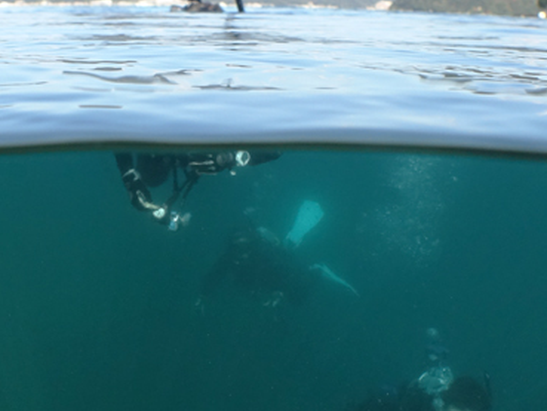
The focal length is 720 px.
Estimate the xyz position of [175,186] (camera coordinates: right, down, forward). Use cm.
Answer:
(-125, -26, 901)

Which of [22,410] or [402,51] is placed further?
[402,51]

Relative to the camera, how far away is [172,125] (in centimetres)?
765

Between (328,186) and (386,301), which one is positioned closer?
(328,186)

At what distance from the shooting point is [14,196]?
10146 millimetres

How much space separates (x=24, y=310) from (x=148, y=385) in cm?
268

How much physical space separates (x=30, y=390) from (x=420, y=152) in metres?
6.77

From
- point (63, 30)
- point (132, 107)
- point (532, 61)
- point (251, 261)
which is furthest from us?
point (63, 30)

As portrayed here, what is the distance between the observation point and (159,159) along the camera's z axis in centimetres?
858

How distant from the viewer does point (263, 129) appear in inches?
313

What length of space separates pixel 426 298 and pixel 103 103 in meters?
7.81

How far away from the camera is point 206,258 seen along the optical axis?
12.0 m

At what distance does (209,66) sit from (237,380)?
514 cm

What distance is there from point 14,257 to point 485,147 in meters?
8.00

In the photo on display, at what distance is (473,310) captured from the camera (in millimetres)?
13900

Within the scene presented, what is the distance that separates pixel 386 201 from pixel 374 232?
1743 millimetres

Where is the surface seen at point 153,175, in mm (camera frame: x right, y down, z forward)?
(-1510, -383, 8877)

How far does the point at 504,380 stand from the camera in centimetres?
1262

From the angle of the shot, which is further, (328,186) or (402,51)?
(402,51)

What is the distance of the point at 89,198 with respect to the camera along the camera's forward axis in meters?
10.4

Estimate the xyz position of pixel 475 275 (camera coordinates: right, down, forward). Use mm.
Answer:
(3647, 1232, 13356)

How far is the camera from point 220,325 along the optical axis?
1195 centimetres

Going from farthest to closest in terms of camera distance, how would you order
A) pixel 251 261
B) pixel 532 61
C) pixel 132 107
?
pixel 532 61 → pixel 251 261 → pixel 132 107
